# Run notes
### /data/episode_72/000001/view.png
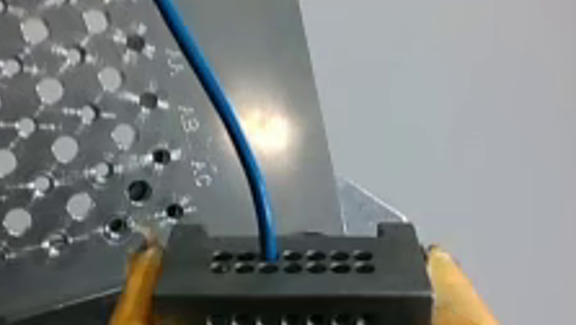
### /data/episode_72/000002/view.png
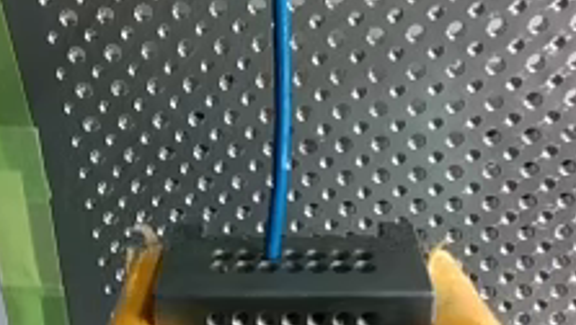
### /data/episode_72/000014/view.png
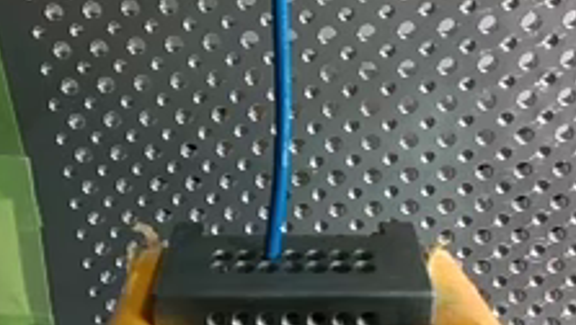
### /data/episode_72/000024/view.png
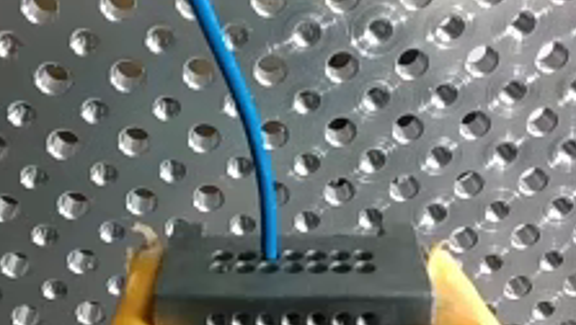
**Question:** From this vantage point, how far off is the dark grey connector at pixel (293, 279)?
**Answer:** Approx. 11.8 cm

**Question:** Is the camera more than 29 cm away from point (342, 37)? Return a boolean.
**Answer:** False

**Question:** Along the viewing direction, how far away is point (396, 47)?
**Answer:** Approx. 21.9 cm

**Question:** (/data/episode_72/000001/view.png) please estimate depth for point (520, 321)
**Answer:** Approx. 35.1 cm

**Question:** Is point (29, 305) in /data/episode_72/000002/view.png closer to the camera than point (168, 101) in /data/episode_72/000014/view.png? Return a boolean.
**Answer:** False

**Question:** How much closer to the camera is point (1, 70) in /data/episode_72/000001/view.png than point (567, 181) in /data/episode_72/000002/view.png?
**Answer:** 18.0 cm

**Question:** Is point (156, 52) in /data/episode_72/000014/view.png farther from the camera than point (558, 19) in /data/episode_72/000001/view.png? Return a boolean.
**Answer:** True

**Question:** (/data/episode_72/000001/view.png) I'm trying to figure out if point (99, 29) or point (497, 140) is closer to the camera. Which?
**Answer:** Point (99, 29)

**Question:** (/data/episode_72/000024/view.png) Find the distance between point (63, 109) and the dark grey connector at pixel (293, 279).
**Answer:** Approx. 12.4 cm

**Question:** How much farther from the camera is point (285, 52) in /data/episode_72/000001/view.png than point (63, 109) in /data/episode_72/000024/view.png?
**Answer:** 6.3 cm

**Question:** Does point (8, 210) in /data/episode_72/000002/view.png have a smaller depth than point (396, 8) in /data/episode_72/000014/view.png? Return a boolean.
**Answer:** False

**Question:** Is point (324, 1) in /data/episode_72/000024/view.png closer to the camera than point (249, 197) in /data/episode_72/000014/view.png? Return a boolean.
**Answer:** True

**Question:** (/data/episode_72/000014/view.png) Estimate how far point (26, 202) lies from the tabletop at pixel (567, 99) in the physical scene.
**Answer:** Approx. 30.3 cm

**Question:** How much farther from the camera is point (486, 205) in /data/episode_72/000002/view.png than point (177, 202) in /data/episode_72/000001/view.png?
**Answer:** 17.2 cm

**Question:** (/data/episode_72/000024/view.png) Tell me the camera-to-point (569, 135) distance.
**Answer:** Approx. 23.7 cm

